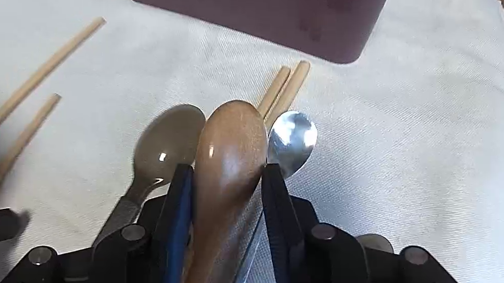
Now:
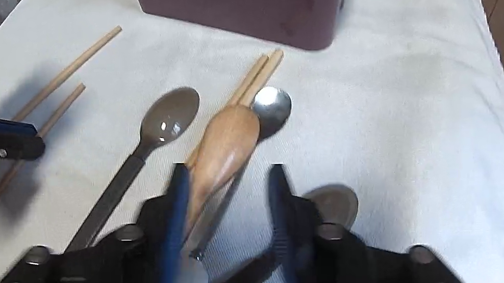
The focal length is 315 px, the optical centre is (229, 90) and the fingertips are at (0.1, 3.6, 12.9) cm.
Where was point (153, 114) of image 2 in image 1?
[148, 141]
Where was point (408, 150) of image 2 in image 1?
[445, 192]
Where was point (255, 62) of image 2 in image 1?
[275, 76]
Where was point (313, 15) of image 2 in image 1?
[347, 19]
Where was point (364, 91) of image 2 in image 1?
[399, 118]
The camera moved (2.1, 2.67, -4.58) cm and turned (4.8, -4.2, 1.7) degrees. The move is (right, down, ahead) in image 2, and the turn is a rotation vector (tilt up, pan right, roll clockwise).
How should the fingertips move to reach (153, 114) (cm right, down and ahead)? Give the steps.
Same point in image 1: (148, 141)
Lens distortion: small
With the camera's turn undone = (148, 141) rotated by (-4.8, 4.2, -1.7) degrees = (173, 170)
Disparity in y = 170 - 114 = 56 px
Pixels from centre = 170 - 90 = 80 px
Depth = (focal length × move down - pixels from centre × move ahead) / disparity = (315 × 2.67 - 80 × (-4.58)) / 56 = (841.05 - (-366.4)) / 56 = 1207.45 / 56 = 21.6 cm
Right of the camera = (x - centre x) × depth / focal length = (153 - 229) × 21.6 / 315 = -5.2 cm
Down from the camera = (y - centre y) × depth / focal length = (114 - 90) × 21.6 / 315 = 1.6 cm
Offset = (right, down, depth) - fingertips = (-5.2, 1.6, 21.6) - (0.1, 3.6, 12.9) = (-5.3, -2.0, 8.7) cm
Between the fingers? no
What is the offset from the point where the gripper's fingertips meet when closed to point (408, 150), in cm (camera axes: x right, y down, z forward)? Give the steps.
Same point in image 1: (445, 192)
Lens distortion: too large to triangulate
Depth ≈ 17.1 cm
Right of the camera ≈ 11.2 cm
Down from the camera ≈ 3.8 cm
Offset = (right, down, depth) - fingertips = (11.2, 3.8, 17.1) - (0.1, 3.6, 12.9) = (11.1, 0.2, 4.2) cm
Between the fingers? no
